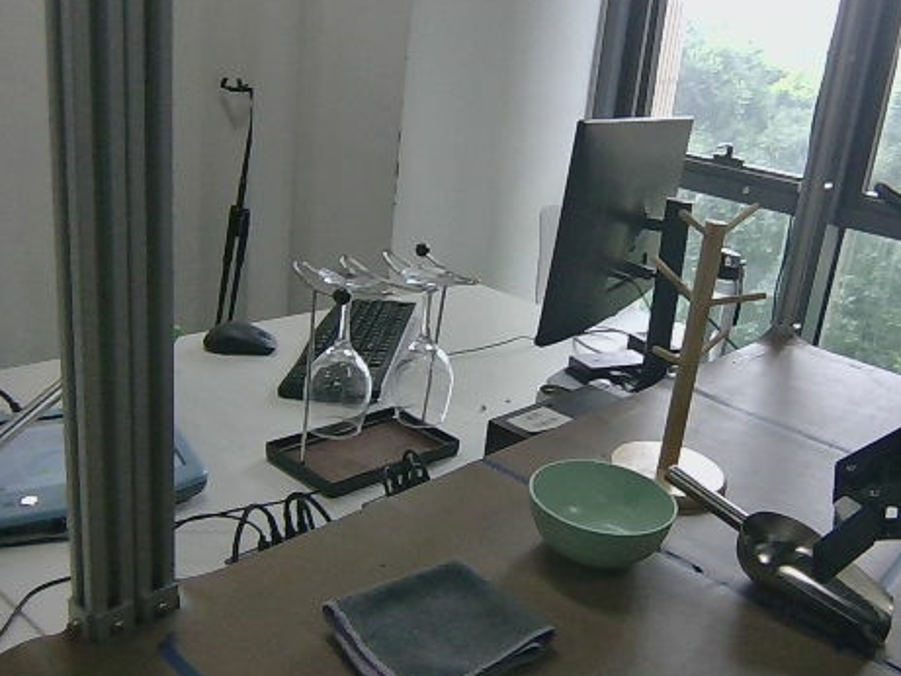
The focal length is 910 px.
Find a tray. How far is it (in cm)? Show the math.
Position in the image: (337, 467)
Opposite edges: (287, 473), (440, 430)
Size in pixels = sqrt((440 - 287)^2 + (473 - 430)^2) = 159 px
Physical size ≈ 20.3 cm
Depth = focal length * physical size / size in pixels = 910 * 20.3 / 159 = 116.2 cm
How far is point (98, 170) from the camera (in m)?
0.532
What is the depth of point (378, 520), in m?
0.814
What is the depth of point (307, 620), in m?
0.668
